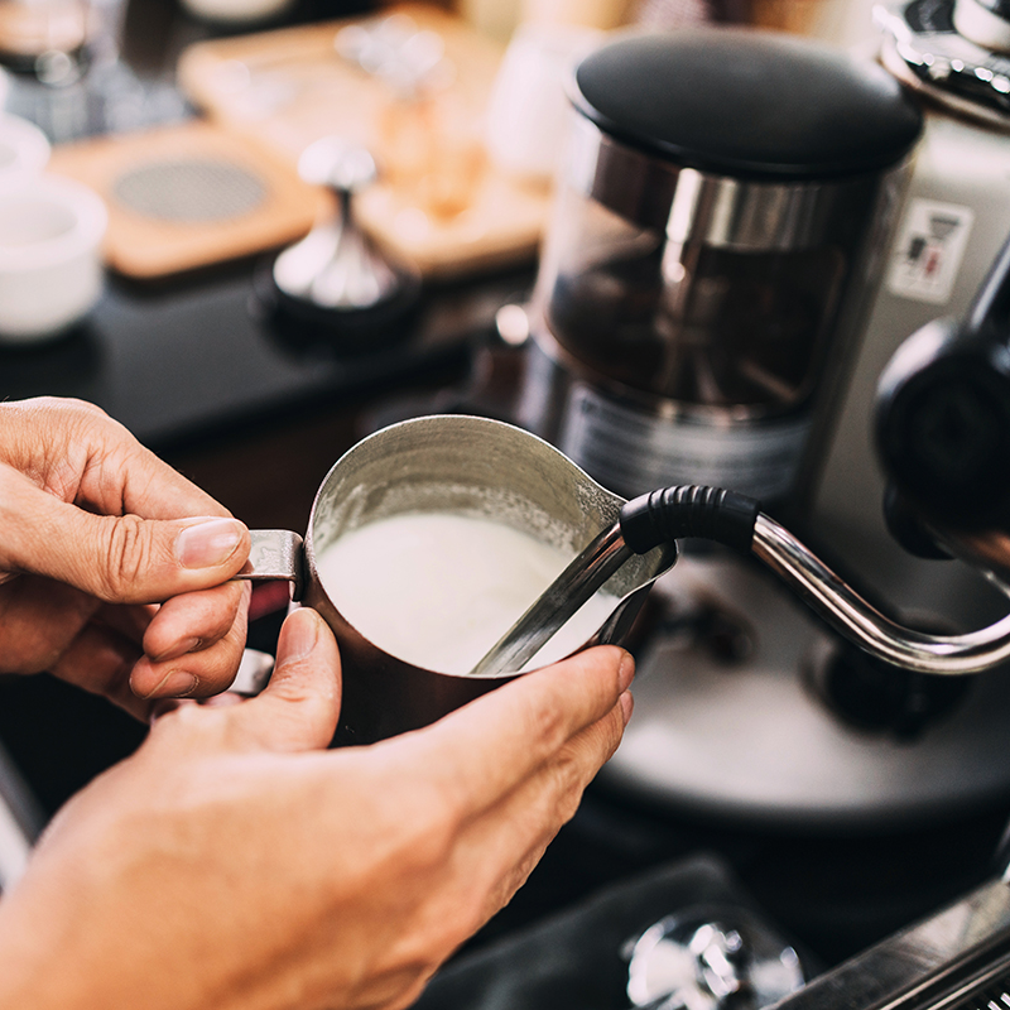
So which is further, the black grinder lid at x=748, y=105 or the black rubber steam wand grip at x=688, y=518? the black grinder lid
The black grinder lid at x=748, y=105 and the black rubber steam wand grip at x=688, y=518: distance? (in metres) 0.198 metres
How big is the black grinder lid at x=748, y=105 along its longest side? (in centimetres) 12.5 centimetres
